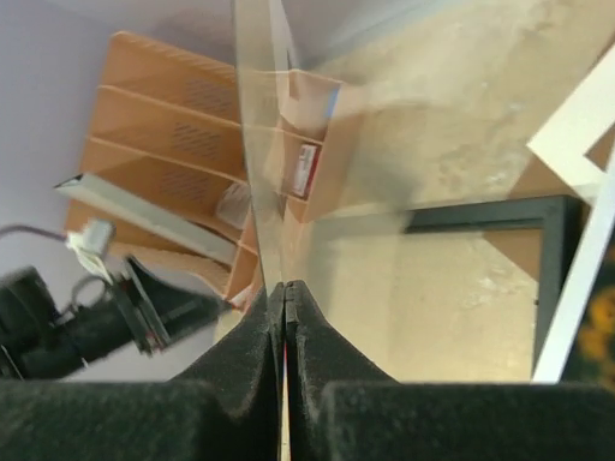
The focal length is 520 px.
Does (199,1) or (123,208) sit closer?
(123,208)

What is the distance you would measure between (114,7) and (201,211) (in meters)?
0.353

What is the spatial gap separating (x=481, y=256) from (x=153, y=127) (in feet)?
1.881

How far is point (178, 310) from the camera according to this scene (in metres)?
0.529

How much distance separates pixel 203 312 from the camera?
54.2 cm

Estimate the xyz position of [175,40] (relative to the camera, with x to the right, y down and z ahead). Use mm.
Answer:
(-222, -320, 870)

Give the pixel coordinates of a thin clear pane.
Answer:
(261,120)

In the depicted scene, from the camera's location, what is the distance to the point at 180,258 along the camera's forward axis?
860 mm

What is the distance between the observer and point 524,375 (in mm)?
440

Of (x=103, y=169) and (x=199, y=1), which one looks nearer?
(x=199, y=1)

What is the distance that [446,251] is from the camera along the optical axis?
1.756 feet

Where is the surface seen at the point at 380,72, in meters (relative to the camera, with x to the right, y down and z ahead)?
(0.093, -0.203, 0.678)

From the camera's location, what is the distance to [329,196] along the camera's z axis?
27.42 inches

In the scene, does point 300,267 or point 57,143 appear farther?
point 57,143

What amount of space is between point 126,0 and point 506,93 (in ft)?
1.857

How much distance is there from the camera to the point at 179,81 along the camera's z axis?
0.826 meters

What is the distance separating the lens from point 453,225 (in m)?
0.528

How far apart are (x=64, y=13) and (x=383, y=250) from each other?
643 millimetres
